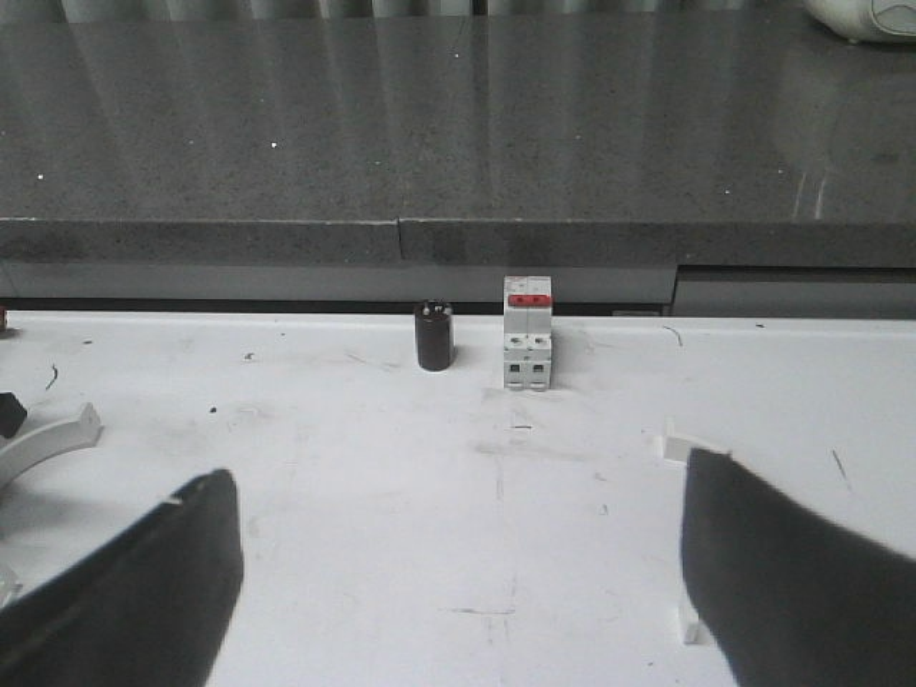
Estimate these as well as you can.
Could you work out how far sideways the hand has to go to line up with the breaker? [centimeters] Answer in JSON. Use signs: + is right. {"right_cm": 5.0}
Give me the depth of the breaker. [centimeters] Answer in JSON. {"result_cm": 53.1}
